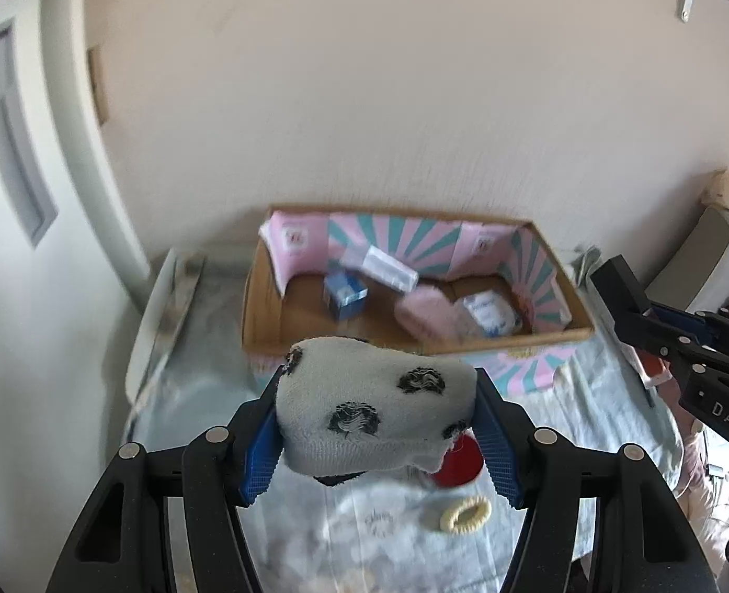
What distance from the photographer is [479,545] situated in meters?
0.222

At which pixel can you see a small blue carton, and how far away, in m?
(344, 294), 0.373 m

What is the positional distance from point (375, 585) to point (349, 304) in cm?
30.4

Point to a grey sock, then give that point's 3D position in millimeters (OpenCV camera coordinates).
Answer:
(372, 405), at (2, 33, 94)

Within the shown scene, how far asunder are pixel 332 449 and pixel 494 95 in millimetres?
359

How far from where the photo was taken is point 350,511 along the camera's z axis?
0.830 ft

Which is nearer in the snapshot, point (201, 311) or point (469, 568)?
point (469, 568)

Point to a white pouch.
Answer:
[490,314]

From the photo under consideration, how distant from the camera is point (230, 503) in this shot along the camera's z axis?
0.059m

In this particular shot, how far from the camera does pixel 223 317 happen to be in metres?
0.391

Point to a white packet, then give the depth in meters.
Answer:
(385, 272), 0.395 meters

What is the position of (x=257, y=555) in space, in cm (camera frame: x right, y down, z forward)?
(-10.6, 24.1, 21.6)

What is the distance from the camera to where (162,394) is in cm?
31.4

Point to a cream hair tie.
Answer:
(465, 515)

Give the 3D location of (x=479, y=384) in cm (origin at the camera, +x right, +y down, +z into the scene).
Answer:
(3.9, 3.0, 10.0)

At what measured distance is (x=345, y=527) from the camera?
0.793 feet

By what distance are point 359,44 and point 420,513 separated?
0.447 meters

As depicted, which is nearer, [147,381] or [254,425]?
[254,425]

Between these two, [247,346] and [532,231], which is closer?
[247,346]

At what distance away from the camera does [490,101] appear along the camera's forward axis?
284 millimetres

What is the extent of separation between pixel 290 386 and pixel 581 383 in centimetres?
40.8

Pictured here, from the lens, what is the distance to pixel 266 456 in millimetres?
80
